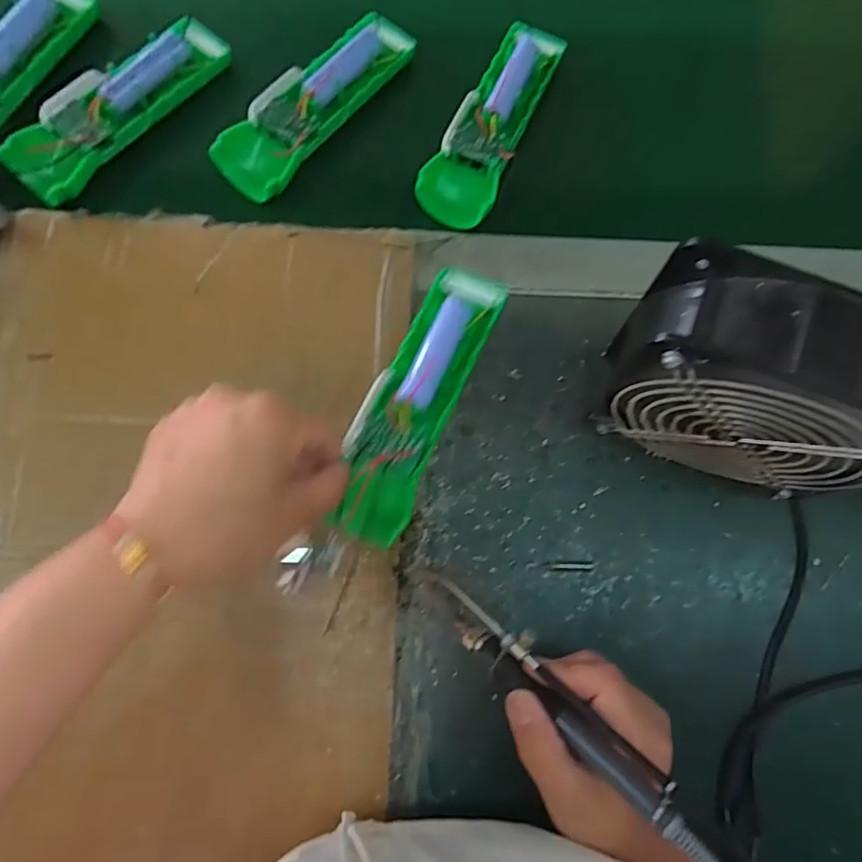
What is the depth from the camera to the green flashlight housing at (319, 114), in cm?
40.2
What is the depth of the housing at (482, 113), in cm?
40.7
